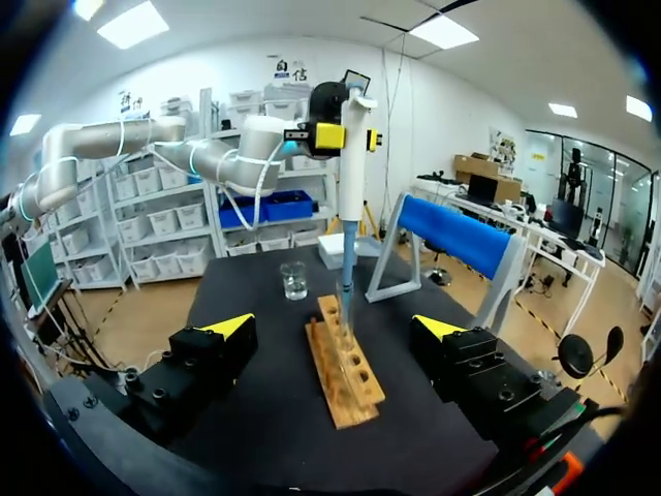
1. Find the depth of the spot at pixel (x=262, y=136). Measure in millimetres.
369
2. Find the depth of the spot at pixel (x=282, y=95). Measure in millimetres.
1933
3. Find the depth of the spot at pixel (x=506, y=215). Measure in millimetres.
1364
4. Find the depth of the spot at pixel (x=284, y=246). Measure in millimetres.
2092
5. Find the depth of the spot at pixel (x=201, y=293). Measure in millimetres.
548
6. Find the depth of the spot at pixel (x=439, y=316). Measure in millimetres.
464
